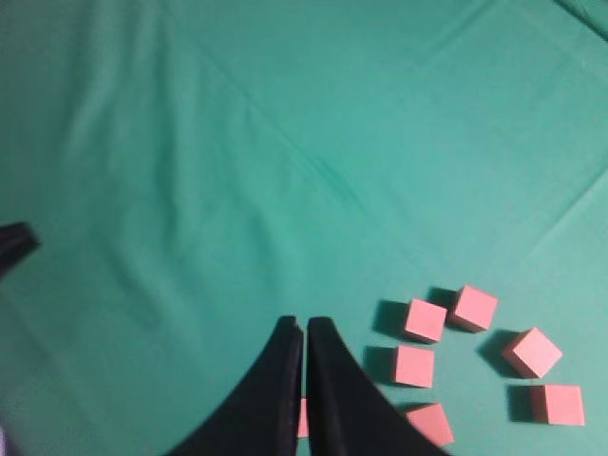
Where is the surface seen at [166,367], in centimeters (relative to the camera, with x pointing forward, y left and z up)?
(43.2, 12.8, -14.4)

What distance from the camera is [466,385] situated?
16.60 inches

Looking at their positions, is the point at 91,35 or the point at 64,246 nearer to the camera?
the point at 64,246

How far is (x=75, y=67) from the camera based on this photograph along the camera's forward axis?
21.60 inches

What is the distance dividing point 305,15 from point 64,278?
0.412 meters

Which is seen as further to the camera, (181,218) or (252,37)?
(252,37)

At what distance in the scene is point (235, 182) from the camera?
50.0 centimetres

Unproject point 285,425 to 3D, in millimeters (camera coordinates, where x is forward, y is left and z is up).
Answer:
(73, 3, -33)

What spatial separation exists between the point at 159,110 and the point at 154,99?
17 mm

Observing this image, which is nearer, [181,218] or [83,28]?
[181,218]

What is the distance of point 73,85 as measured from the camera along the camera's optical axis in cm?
54.0

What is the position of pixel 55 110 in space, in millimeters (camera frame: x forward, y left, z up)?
(529, 282, 113)

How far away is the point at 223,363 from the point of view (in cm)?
43.2

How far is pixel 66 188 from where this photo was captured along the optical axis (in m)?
0.497

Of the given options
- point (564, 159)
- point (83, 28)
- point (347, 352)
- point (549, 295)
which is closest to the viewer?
point (347, 352)

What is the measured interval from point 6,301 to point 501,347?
1.552 feet

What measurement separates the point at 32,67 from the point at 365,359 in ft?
1.631

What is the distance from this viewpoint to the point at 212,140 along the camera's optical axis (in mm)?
520

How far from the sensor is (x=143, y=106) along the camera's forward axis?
533 millimetres

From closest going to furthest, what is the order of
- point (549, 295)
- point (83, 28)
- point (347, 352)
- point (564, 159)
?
point (347, 352) < point (549, 295) < point (564, 159) < point (83, 28)

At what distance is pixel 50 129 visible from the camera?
1.710ft

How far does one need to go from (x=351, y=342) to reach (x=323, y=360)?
1.173 ft

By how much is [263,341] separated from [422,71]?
0.358 m
